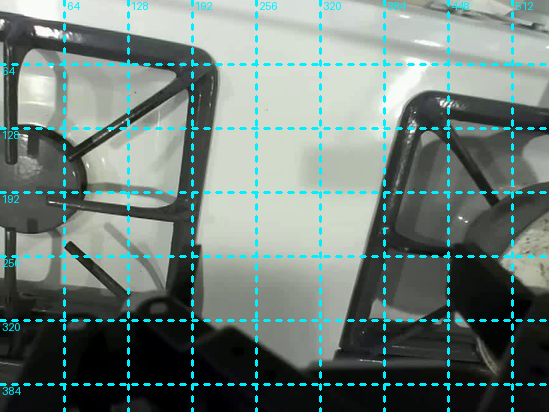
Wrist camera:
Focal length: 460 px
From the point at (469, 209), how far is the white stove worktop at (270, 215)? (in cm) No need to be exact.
17

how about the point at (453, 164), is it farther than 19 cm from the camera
yes

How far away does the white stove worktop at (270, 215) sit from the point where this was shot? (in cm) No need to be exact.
38

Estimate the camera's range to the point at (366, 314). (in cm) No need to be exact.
42

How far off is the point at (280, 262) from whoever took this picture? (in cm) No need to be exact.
40

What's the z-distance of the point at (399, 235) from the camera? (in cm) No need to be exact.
39

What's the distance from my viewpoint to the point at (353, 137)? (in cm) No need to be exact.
37

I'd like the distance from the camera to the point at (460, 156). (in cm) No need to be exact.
36

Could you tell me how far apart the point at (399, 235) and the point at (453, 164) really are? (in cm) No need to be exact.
7

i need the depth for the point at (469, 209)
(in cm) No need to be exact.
40

